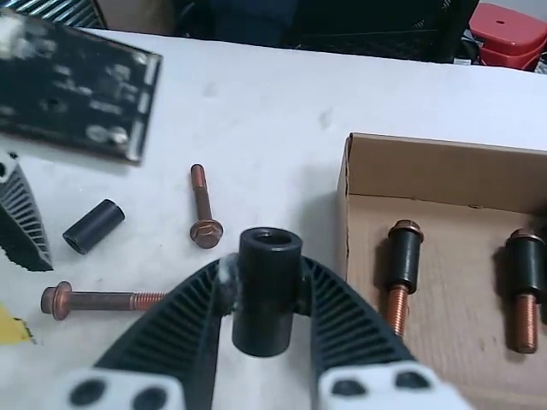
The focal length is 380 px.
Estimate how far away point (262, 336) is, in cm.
12.3
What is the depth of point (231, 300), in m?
0.118
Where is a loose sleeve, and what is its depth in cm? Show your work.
Location: (95, 224)
Endpoints: (84, 215), (104, 237)
Apparent span = sqrt((104 - 84)^2 + (237 - 215)^2) = 30 px
Physical span ≈ 1.8 cm
Depth = focal length * physical span / apparent span = 380 * 1.8 / 30 = 22.8 cm
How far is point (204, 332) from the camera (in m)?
0.095
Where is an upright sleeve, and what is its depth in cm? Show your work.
Location: (267, 308)
Endpoints: (262, 356), (273, 228)
Apparent span = sqrt((273 - 262)^2 + (356 - 228)^2) = 128 px
Physical span ≈ 4.1 cm
Depth = focal length * physical span / apparent span = 380 * 4.1 / 128 = 12.2 cm
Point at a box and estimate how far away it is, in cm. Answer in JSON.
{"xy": [410, 166], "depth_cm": 24.6}
